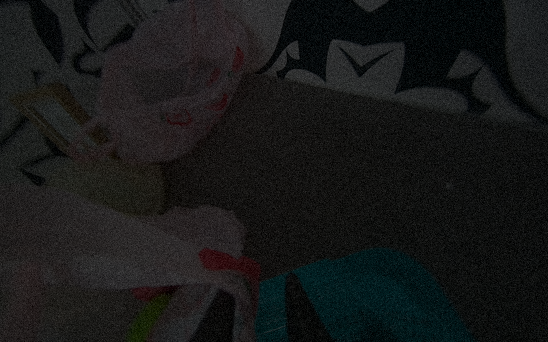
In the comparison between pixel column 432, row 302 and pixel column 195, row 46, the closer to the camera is pixel column 432, row 302.
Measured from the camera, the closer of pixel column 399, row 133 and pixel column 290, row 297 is pixel column 290, row 297.
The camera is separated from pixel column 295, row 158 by 13.2 inches.
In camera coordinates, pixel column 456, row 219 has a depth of 9.0 inches.
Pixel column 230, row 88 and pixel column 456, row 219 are 15.9 inches apart.
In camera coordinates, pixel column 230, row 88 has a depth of 15.4 inches.
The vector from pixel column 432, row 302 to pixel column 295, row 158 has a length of 9.4 inches.
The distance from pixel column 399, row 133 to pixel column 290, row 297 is 12.2 inches.
